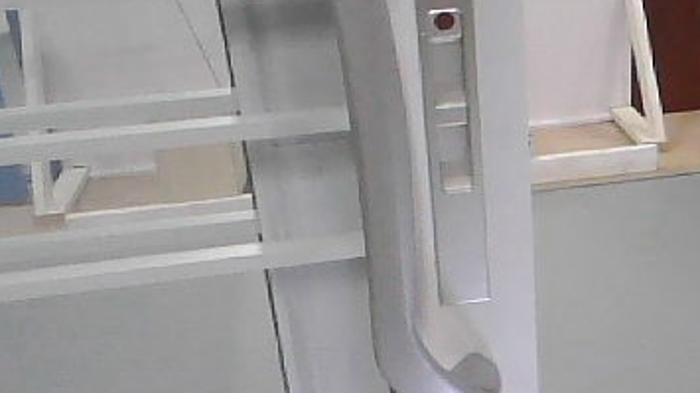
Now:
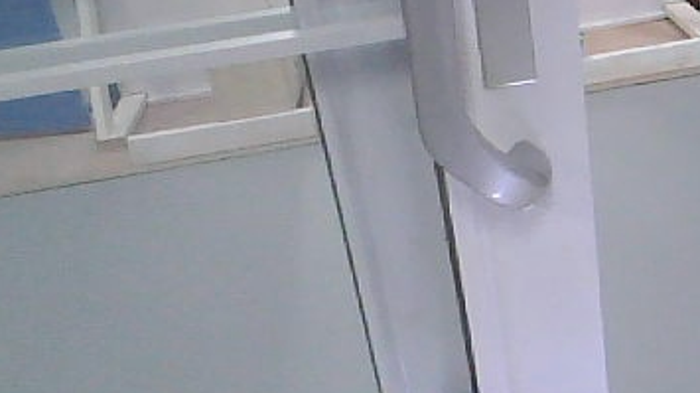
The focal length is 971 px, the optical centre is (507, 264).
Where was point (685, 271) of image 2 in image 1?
[623, 384]
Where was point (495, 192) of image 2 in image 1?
out of view
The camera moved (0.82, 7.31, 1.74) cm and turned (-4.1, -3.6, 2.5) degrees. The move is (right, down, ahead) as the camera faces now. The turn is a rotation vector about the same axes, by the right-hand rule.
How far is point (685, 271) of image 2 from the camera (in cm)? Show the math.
Match in image 1: (623, 384)
Lens distortion: small
Without the rotation = (623, 384) rotated by (4.1, 3.6, -2.5) degrees = (688, 308)
Disparity in y = 308 - 271 = 37 px
Pixels from centre = 308 - 264 = 44 px
Depth = (focal length × move down - pixels from centre × move ahead) / disparity = (971 × 7.31 - 44 × 1.74) / 37 = (7098.01 - 76.56) / 37 = 7021.45 / 37 = 189.8 cm
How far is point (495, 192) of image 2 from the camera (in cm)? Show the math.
Match in image 1: out of view, so can't triangulate
Depth by eye ≈ 44.7 cm
